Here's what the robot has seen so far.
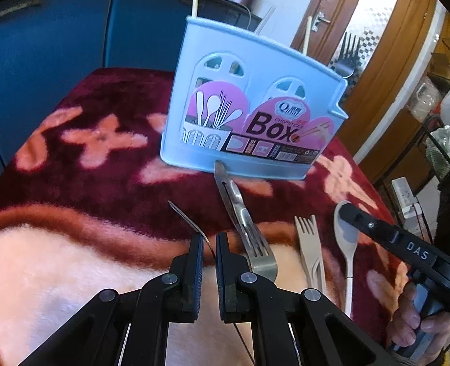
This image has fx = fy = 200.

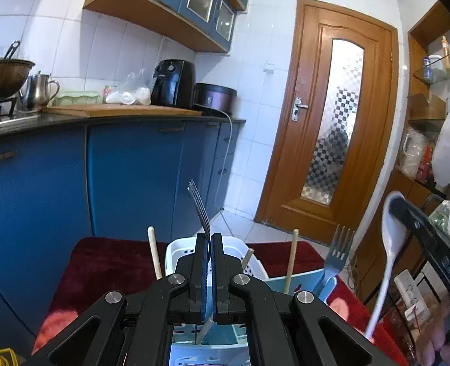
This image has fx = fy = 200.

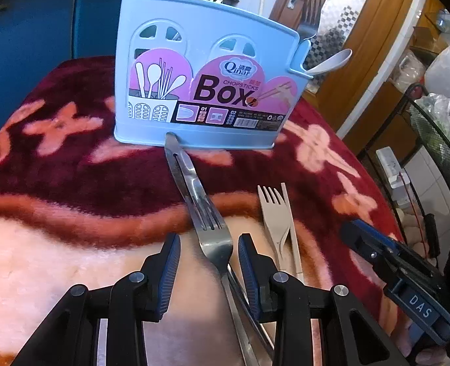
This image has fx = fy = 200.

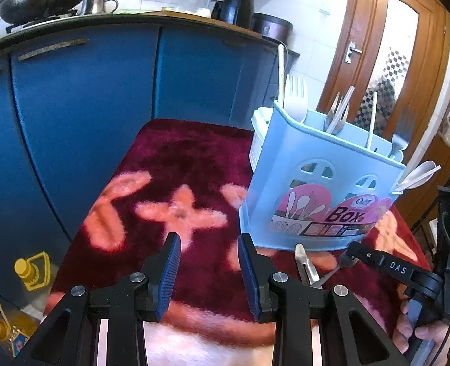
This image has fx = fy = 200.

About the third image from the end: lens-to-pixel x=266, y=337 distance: 4.8 centimeters
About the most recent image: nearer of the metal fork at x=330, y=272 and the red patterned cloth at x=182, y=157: The metal fork
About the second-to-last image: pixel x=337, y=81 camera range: 120.7 centimeters
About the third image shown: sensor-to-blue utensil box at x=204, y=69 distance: 14.0 centimeters
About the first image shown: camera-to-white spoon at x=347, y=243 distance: 17.0 centimeters
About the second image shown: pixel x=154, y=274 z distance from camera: 31.7 centimeters
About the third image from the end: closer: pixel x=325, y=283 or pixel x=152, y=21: Pixel x=325, y=283
